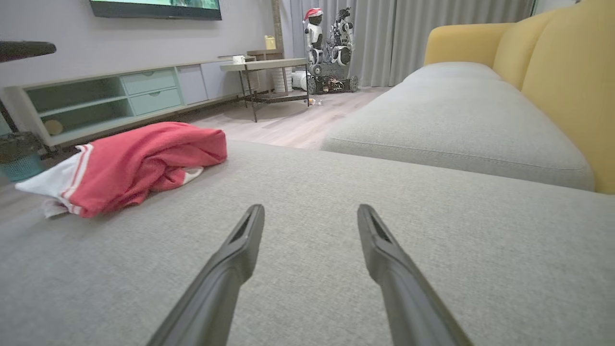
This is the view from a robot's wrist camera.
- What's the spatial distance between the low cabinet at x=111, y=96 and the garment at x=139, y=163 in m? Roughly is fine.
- 2.1m
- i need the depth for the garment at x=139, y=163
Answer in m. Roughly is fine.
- 0.3m
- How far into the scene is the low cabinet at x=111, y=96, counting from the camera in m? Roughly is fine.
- 1.8m
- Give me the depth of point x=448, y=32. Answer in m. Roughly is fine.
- 2.1m
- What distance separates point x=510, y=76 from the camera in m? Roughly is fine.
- 1.3m
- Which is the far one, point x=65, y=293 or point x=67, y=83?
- Point x=67, y=83
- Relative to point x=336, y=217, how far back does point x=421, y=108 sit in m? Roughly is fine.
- 0.4m
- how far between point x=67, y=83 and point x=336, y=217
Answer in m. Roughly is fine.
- 2.3m
